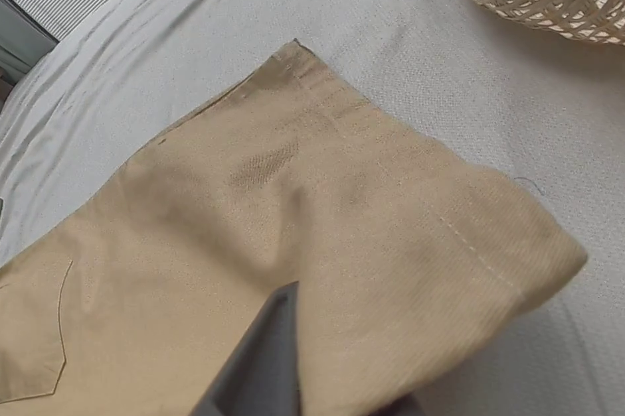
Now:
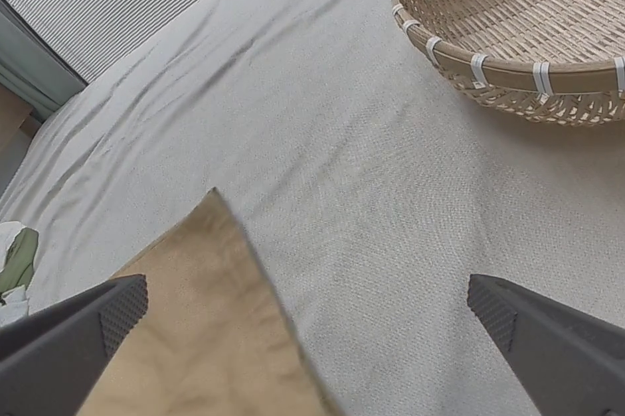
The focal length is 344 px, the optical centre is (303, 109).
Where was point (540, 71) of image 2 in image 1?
out of view
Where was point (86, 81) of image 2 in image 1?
[58, 40]
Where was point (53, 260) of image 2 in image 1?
[14, 228]
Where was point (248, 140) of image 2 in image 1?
[213, 82]
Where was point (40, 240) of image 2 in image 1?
[3, 208]
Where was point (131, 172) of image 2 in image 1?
[90, 127]
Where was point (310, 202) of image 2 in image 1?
hidden
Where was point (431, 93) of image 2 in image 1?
[434, 15]
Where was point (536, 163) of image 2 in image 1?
[580, 95]
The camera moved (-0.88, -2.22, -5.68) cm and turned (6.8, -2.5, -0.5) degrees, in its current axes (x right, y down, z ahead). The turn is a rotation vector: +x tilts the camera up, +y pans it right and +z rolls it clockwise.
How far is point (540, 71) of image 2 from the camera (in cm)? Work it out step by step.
Same point in image 1: out of view, so can't triangulate
Depth: about 13.5 cm
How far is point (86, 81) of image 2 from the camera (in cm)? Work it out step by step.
Same point in image 1: (58, 40)
Lens distortion: too large to triangulate
Depth: about 133.5 cm
